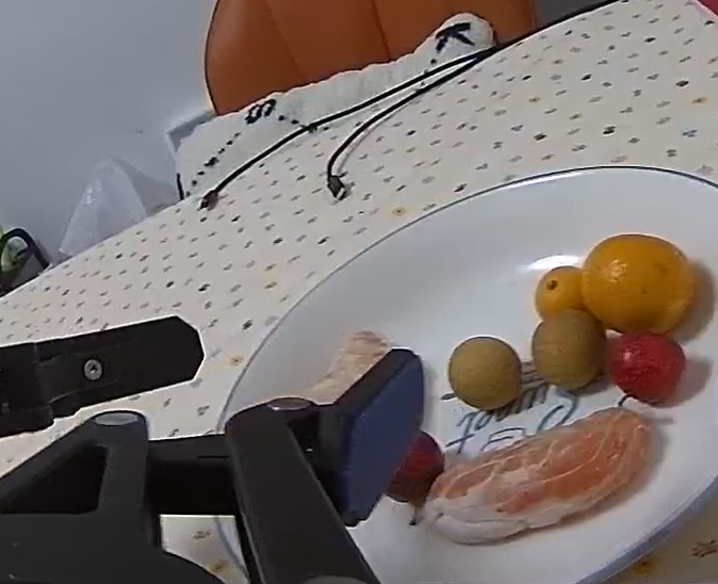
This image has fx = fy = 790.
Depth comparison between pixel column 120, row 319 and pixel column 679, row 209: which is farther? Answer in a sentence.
Pixel column 120, row 319 is deeper.

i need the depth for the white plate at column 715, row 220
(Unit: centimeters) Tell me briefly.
About 25.1 centimetres.

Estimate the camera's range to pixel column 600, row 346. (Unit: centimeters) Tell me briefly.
About 25.3 centimetres.

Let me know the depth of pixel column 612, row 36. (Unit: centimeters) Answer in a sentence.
It's roughly 51.5 centimetres from the lens.

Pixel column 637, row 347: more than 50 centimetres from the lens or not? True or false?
false

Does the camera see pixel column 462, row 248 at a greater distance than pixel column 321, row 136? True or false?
false

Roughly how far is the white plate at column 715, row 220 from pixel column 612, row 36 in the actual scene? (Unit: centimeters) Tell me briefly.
Best guess: 31.0 centimetres.

